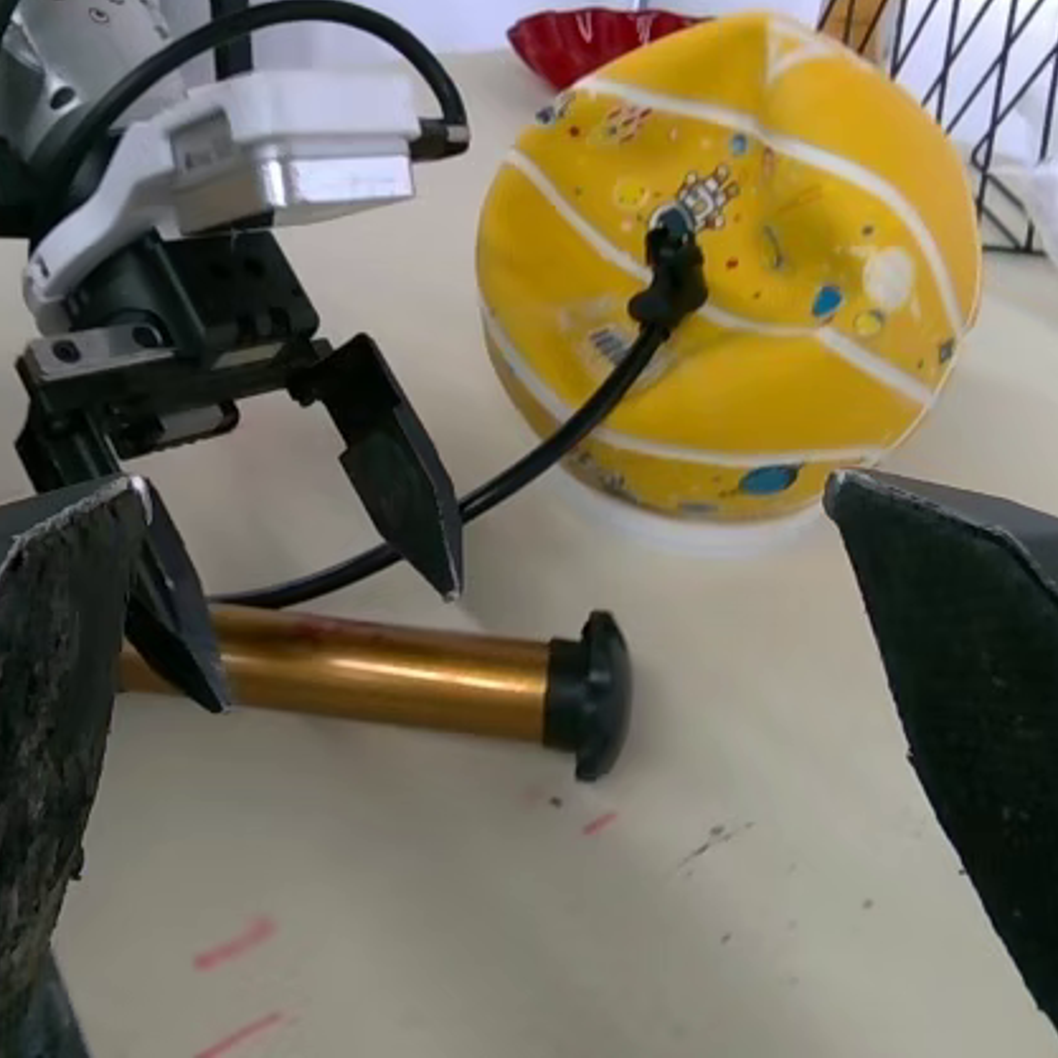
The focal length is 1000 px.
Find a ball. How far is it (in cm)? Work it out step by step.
Pixel: (754, 260)
Opposite edges: (528, 420), (932, 117)
Size in the image = sqrt((932 - 528)^2 + (420 - 117)^2) = 505 px
Physical size: about 16.3 cm
Depth = focal length * physical size / size in the image = 1000 * 16.3 / 505 = 32.3 cm
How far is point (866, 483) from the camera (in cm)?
9.7
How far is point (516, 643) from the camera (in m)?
0.28
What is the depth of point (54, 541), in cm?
7.9
